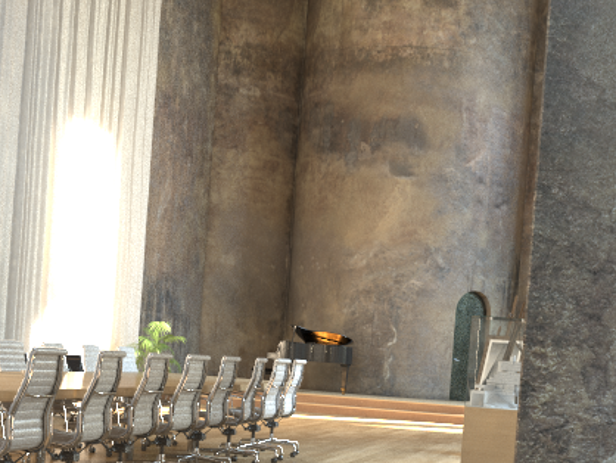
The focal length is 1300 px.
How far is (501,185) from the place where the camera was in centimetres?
2706

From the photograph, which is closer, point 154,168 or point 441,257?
point 154,168

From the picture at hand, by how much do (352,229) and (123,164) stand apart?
5.97 meters

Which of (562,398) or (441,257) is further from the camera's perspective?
(441,257)

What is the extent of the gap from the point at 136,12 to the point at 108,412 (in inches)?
593

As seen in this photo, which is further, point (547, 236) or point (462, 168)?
point (462, 168)

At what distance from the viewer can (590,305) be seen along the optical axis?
15.5ft

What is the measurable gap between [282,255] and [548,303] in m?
23.8

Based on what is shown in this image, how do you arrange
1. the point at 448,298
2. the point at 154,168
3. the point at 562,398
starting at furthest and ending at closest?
the point at 448,298
the point at 154,168
the point at 562,398

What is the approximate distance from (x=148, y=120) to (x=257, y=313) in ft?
19.7

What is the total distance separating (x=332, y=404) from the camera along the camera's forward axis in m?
24.1

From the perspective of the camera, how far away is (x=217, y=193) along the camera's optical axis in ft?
90.7

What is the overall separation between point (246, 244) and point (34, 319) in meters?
9.11

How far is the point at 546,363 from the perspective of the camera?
4746 millimetres

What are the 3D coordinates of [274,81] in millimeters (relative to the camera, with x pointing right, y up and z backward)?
(-682, 3137, -28428)

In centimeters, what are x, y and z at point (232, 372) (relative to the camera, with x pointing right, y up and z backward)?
(-65, -121, -1115)

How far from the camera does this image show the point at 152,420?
31.2ft

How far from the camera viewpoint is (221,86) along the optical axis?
2785 centimetres

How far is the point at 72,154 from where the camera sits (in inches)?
806

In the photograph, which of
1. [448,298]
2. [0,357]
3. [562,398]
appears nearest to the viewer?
[562,398]

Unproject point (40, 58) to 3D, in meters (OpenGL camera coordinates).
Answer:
(-3.78, 2.41, -19.22)

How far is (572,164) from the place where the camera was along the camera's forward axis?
4806 mm

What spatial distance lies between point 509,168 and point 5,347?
17516 mm
